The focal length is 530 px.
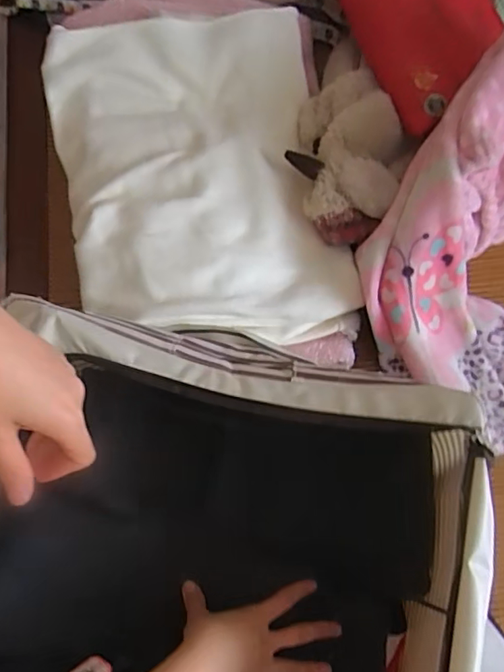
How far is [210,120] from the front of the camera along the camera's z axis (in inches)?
29.97

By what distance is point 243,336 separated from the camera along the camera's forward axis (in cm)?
48.0

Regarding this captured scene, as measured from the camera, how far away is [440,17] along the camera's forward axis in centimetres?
80.2

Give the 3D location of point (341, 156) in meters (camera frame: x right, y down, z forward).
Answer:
(0.113, -0.226, 0.730)

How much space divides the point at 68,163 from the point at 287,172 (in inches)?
11.61

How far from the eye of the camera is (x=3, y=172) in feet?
2.944

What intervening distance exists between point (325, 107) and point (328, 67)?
0.460 feet

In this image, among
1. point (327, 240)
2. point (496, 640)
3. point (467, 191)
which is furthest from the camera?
point (327, 240)

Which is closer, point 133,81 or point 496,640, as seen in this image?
point 496,640

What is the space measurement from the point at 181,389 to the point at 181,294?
0.278 metres

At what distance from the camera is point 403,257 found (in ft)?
2.223

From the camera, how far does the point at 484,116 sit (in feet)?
2.164

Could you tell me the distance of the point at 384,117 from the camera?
738mm

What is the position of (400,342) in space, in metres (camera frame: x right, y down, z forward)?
(0.191, 0.013, 0.697)

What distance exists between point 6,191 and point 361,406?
750 mm

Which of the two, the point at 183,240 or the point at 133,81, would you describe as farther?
the point at 133,81

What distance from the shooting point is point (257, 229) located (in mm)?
728

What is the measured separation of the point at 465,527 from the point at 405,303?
1.219 feet

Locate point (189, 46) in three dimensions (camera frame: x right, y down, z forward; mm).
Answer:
(-91, -400, 810)

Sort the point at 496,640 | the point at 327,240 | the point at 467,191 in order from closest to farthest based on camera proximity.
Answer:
the point at 496,640 → the point at 467,191 → the point at 327,240

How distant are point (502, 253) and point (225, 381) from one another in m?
0.599

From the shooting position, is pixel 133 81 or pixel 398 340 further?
pixel 133 81

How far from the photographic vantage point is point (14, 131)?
0.906 meters
